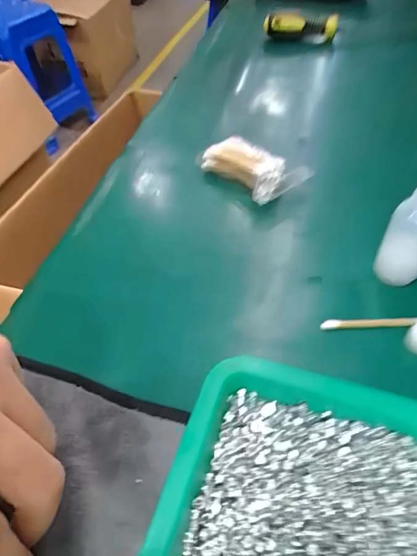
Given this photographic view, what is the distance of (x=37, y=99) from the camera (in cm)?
107.9

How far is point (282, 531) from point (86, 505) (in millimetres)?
95

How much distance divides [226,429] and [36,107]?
1.175 meters

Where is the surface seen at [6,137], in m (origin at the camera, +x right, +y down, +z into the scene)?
(-0.635, -0.443, 1.218)

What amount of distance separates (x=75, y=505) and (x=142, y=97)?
836 millimetres

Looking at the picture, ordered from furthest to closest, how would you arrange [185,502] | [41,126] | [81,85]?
[81,85], [41,126], [185,502]

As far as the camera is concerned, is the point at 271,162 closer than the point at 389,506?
No

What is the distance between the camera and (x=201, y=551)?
0.172 meters

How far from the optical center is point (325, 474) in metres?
0.189

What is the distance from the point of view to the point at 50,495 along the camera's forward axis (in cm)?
15.2

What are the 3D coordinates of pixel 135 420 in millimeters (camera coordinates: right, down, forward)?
(-41, 80, 219)

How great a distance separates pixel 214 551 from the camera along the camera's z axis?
0.172 m

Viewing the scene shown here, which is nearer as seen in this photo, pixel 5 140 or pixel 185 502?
pixel 185 502

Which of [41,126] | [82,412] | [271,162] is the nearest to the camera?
[82,412]

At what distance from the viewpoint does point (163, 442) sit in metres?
0.210

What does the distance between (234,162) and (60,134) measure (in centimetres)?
145.7

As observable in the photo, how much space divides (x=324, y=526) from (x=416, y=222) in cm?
18.1

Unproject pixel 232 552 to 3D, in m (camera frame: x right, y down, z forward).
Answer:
(0.011, 0.122, 0.172)

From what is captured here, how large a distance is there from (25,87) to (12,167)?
1.109 ft

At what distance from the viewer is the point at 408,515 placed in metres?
0.179

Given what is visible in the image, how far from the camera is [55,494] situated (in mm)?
155

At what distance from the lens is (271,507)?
18.1cm

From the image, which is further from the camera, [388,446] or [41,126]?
[41,126]
